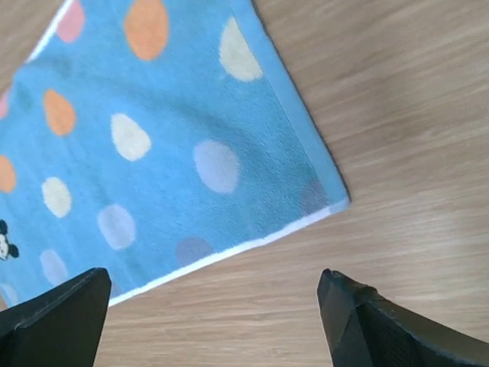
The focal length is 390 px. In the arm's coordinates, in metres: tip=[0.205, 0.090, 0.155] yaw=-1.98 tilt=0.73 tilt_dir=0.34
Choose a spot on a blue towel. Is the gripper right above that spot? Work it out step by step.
Blue towel: at (152, 148)
Going straight down, the gripper lands at: (328, 189)
Offset right in the image ≈ -0.152 m
Offset up in the image ≈ 0.014 m
Image right, in the arm's axes = (cos(yaw), sin(yaw)) = (cos(-1.98), sin(-1.98)) = (-0.398, -0.917)
Image up, in the arm's axes = (-sin(yaw), cos(yaw)) = (0.917, -0.398)
Move = offset right × image right + offset up × image up = -0.152 × (-0.398, -0.917) + 0.014 × (0.917, -0.398) = (0.073, 0.134) m
New position = tip + move = (0.205, 0.090) + (0.073, 0.134) = (0.278, 0.224) m
Distance to move = √(0.073² + 0.134²) = 0.153 m
Lined up (within 0.02 m)? 0.153 ≥ 0.02, so no
